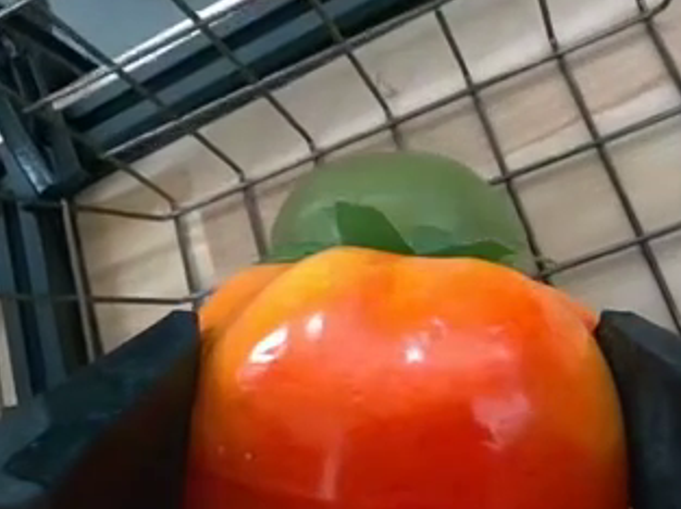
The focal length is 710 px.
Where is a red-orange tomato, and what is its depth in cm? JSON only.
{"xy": [405, 475], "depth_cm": 8.1}
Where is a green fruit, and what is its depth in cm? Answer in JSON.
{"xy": [401, 201], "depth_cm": 16.1}
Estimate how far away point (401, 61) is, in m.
0.212
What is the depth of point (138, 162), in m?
0.236
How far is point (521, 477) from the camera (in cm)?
8.2
